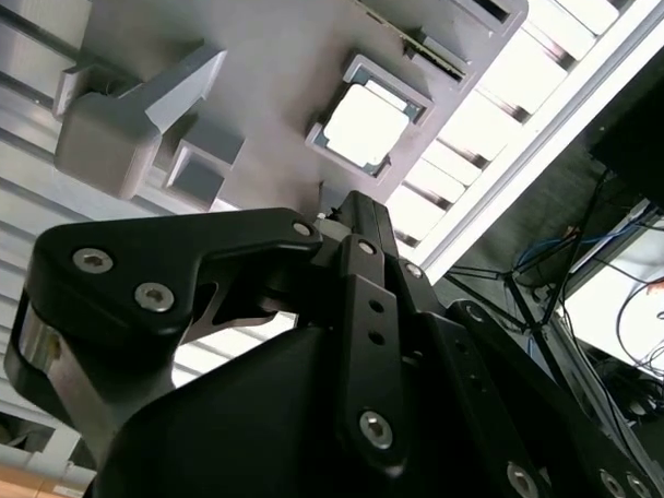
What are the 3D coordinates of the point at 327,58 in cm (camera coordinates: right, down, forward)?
(-0.3, -11.5, 26.1)

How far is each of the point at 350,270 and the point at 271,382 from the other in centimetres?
4.0

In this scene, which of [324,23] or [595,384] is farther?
[595,384]

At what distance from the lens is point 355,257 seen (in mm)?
112

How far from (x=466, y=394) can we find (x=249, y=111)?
0.803 feet

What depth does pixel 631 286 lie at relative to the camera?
1.257 m

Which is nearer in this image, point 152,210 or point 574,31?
point 574,31

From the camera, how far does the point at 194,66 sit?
0.721ft

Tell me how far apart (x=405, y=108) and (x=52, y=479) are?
0.953m

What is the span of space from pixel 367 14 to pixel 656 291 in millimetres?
1408

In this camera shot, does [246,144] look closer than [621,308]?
Yes

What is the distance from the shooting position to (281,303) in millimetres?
110

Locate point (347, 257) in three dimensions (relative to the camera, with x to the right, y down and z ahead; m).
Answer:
(0.004, 0.002, 0.110)

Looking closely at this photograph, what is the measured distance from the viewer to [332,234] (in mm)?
130

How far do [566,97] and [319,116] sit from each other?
0.161m

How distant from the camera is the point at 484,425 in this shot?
0.239ft

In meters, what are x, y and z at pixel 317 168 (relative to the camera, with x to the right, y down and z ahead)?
(-0.010, -0.056, 0.302)

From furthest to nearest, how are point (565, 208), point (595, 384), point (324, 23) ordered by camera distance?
point (565, 208), point (595, 384), point (324, 23)

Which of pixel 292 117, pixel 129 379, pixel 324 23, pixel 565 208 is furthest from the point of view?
pixel 565 208

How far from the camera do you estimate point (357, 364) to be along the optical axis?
74 mm

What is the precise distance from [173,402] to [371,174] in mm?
247

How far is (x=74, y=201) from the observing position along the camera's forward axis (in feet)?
1.066

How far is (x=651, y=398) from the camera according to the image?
5.398 feet
